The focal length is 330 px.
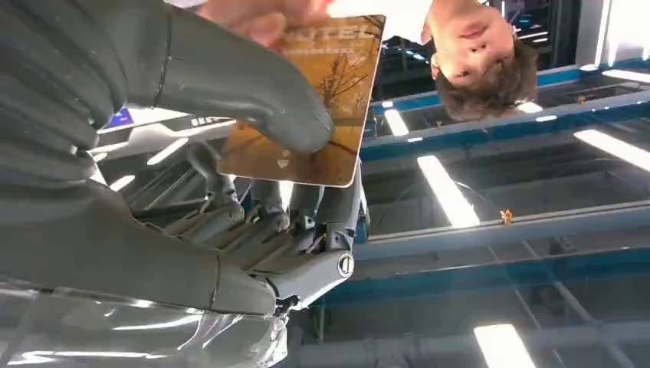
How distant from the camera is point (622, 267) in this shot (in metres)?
1.885

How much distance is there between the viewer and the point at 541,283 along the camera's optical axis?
205.1 cm

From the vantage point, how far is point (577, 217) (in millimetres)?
2042

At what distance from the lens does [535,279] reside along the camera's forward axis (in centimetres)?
205.1

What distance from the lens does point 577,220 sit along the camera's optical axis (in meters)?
2.044

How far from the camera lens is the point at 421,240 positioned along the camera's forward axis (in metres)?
2.446

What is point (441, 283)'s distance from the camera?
2219 mm

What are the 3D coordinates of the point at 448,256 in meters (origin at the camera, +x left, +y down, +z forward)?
(-0.907, 0.517, 2.435)

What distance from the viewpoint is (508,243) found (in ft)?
7.490

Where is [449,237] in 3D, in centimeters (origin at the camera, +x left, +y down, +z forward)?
(-88.8, 36.6, 237.2)

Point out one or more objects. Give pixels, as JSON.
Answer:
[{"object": "card", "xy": [349, 98]}]
